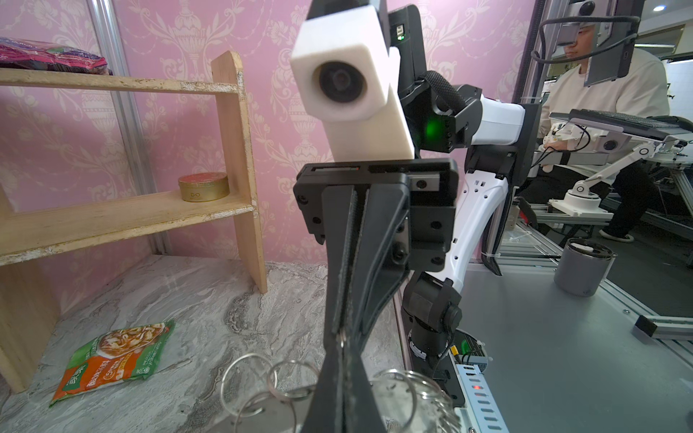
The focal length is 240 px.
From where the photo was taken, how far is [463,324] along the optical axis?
51.3 centimetres

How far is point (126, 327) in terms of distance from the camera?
0.49 meters

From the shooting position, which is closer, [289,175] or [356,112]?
[356,112]

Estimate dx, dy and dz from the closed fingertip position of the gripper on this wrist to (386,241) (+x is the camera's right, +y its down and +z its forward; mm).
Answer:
(21, -38, 24)

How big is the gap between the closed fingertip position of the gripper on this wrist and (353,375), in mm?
22

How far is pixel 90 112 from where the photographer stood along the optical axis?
22.60 inches

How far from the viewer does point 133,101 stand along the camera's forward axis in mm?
643

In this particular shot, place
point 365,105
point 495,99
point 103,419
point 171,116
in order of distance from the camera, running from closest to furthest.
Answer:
point 365,105
point 103,419
point 495,99
point 171,116

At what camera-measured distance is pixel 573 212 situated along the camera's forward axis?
0.99m

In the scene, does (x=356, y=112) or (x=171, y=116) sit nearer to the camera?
(x=356, y=112)

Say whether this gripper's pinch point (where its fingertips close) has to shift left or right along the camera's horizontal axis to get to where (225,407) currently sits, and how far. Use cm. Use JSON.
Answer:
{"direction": "left", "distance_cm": 17.6}

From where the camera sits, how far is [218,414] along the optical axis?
1.165ft

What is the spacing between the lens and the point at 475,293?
0.60 meters

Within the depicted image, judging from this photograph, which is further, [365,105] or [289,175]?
[289,175]

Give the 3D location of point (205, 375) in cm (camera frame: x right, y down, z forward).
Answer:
(-23.1, 25.7, 40.8)

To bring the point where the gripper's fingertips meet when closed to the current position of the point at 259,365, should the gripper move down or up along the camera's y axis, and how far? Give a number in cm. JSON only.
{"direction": "down", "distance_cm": 19.9}

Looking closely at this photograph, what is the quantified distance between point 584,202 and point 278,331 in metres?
1.25

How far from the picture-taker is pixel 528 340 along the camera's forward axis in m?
0.48

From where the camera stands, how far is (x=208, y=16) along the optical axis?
1.893ft

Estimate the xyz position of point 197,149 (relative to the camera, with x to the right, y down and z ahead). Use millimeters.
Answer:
(-413, -167, 686)

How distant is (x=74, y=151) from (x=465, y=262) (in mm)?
845

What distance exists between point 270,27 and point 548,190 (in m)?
1.32

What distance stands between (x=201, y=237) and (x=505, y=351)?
84.1 centimetres

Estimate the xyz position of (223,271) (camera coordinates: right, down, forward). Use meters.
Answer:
(-0.331, 0.151, 0.672)

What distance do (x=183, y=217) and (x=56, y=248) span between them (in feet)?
0.52

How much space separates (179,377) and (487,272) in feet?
2.42

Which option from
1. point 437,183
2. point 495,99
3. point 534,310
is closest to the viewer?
point 437,183
